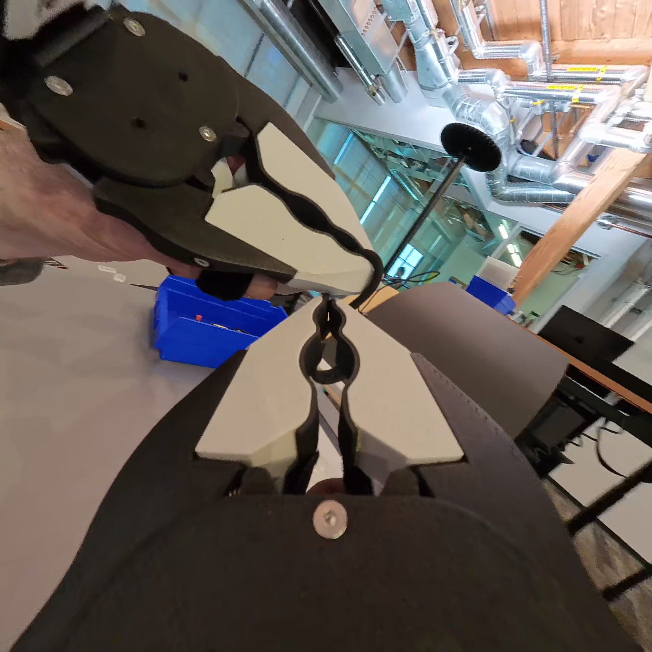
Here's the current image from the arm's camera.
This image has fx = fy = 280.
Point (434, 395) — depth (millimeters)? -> Around 79 mm.
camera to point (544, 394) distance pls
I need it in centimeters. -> Around 41.6 cm.
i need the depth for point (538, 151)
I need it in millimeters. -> Around 2987 mm.
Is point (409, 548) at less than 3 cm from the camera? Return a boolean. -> False
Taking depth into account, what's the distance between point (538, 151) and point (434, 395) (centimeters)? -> Around 412.7 cm.
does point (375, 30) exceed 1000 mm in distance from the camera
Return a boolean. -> True
